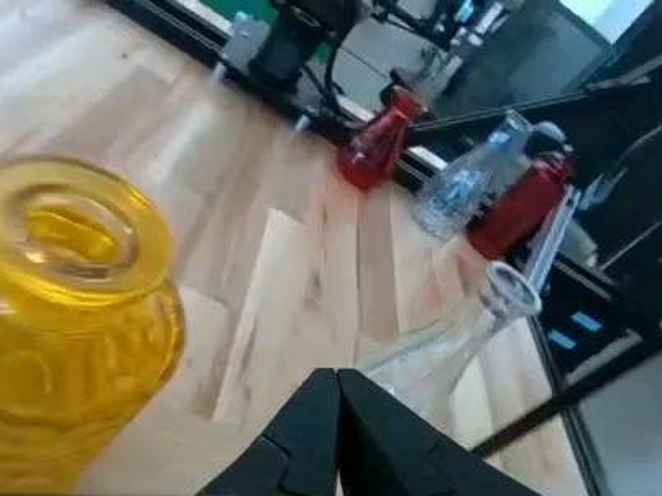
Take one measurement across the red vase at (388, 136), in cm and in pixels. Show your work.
Real span ≈ 10.7 cm
Opposite edges: (349, 181), (420, 101)
Apparent span = √((420 - 349)² + (181 - 101)²) = 107 px
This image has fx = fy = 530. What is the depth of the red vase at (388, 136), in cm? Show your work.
Distance = focal length × real span / apparent span = 530 × 10.7 / 107 = 53.0 cm
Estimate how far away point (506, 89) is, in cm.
228.4
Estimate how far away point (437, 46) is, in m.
1.58
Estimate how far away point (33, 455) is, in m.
0.13
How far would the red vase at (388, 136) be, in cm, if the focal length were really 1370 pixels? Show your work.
Distance = focal length × real span / apparent span = 1370 × 10.7 / 107 = 137.0 cm
